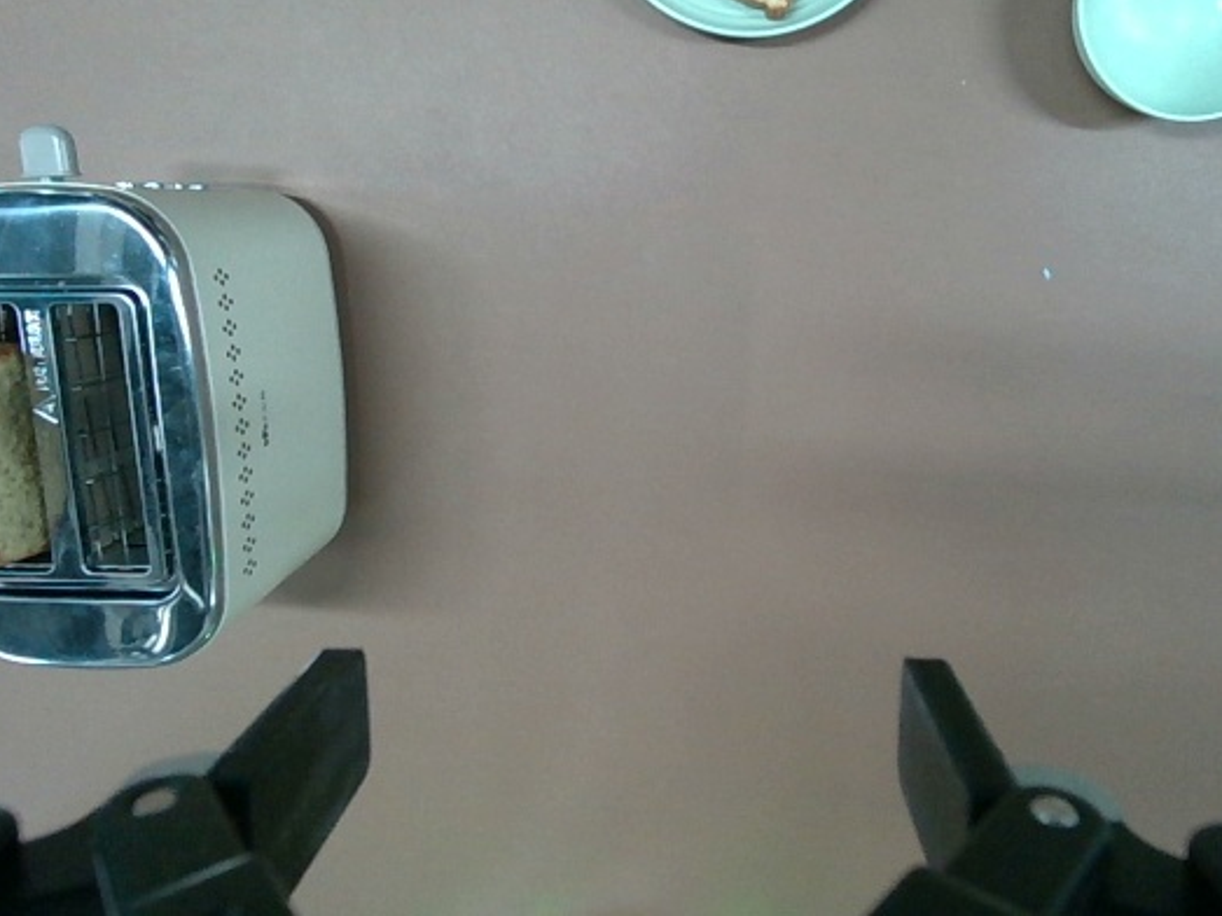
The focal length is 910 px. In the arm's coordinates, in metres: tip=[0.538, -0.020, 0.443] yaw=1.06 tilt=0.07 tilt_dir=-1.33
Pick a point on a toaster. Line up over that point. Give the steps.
Toaster: at (167, 309)
Where the gripper would land: (710, 368)
Gap right in the picture ≈ -0.257 m
Gap up in the picture ≈ 0.056 m
Picture right, in the arm's axes = (cos(yaw), sin(yaw)) = (cos(1.06), sin(1.06)) = (0.489, 0.872)
Picture up, in the arm's axes = (-sin(yaw), cos(yaw)) = (-0.872, 0.489)
Move = gap right × picture right + gap up × picture up = -0.257 × (0.489, 0.872) + 0.056 × (-0.872, 0.489) = (-0.175, -0.197) m
Target = tip + move = (0.538, -0.020) + (-0.175, -0.197) = (0.363, -0.217) m
Length of the move = √((-0.175)² + (-0.197)²) = 0.264 m
Lined up to begin with (within 0.02 m)? 0.264 ≥ 0.02, so no
